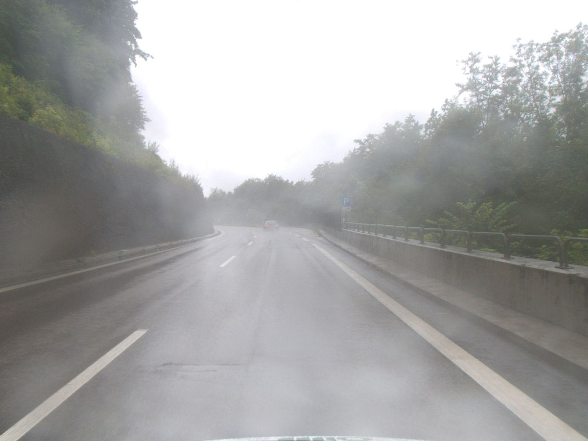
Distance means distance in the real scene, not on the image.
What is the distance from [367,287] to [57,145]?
21.7m

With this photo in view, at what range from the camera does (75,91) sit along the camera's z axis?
73.6m

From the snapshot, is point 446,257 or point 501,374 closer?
point 501,374

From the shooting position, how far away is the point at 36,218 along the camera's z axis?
18808 millimetres

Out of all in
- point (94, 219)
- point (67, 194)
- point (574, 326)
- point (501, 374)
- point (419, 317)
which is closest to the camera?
point (501, 374)

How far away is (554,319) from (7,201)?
50.1 ft

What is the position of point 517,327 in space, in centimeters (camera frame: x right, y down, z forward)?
(294, 135, 781)

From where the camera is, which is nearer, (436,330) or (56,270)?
(436,330)

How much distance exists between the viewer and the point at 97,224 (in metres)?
25.1

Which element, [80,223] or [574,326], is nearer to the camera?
[574,326]

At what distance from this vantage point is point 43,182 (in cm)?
2052

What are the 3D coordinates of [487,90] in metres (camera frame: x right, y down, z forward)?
(17.84, -11.48, 54.75)

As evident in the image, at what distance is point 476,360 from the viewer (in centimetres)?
652

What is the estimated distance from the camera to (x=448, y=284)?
42.0 ft

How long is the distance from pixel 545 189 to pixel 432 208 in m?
8.32

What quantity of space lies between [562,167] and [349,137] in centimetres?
1821

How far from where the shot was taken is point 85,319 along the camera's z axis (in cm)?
921

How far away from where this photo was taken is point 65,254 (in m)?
20.4

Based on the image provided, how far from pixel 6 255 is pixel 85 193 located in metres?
8.77

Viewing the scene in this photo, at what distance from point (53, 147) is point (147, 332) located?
1684cm

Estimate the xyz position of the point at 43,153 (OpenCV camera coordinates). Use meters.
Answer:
(-9.10, -2.34, 21.53)

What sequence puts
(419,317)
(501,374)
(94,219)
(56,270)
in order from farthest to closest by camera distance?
1. (94,219)
2. (56,270)
3. (419,317)
4. (501,374)

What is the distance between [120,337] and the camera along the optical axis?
25.7 ft
